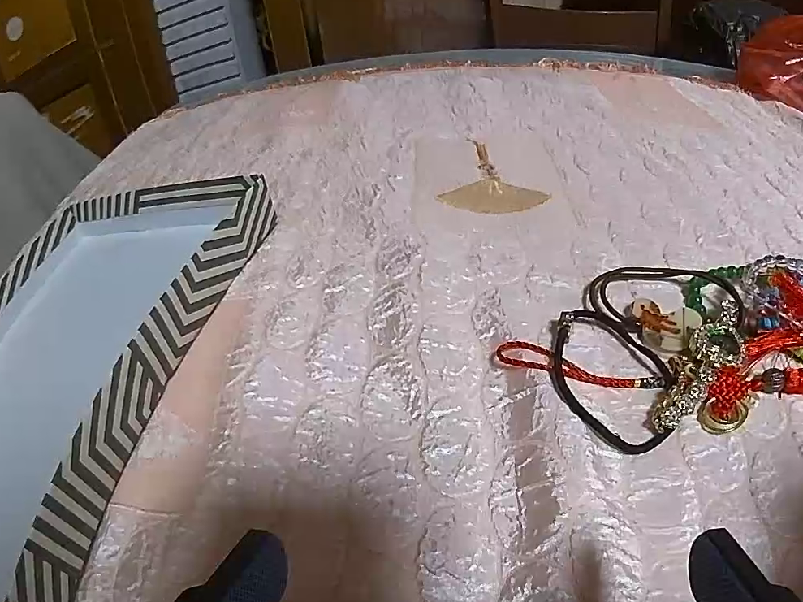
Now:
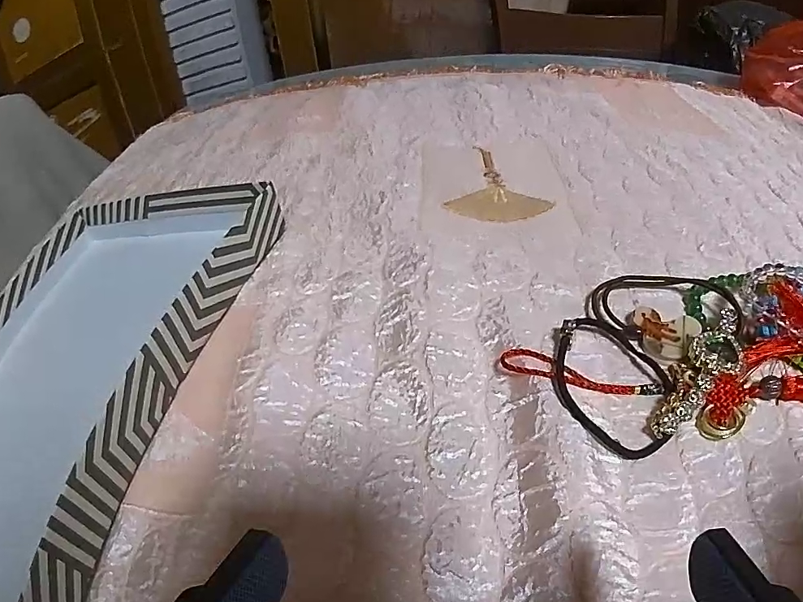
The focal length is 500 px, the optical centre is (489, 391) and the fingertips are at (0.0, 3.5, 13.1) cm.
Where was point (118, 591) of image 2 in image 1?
[105, 592]
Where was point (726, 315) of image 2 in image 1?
[726, 307]
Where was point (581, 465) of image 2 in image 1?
[581, 460]
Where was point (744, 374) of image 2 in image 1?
[746, 366]
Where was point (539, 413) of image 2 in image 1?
[537, 408]
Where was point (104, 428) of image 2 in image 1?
[90, 425]
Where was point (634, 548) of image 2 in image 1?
[636, 546]
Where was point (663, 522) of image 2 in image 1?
[666, 519]
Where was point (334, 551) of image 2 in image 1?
[330, 550]
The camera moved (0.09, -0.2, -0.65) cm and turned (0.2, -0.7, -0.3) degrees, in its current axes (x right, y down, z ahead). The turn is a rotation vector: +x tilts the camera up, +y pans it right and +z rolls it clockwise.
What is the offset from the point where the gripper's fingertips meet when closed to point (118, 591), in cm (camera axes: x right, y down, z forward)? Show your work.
In image 1: (105, 592)
Lens distortion: too large to triangulate
Depth by eye: about 15.9 cm
Right of the camera: about -16.0 cm
Down from the camera: about 8.6 cm
From the fingertips = (right, down, depth) - fingertips = (-16.0, 8.6, 15.9) - (0.0, 3.5, 13.1) = (-16.0, 5.1, 2.8) cm
Between the fingers? no
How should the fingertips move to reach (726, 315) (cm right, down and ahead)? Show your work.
In image 1: (726, 307)
Lens distortion: too large to triangulate
Depth by eye: about 23.3 cm
Right of the camera: about 12.1 cm
Down from the camera: about -3.9 cm
From the fingertips = (right, down, depth) - fingertips = (12.1, -3.9, 23.3) - (0.0, 3.5, 13.1) = (12.1, -7.4, 10.2) cm
Between the fingers? no
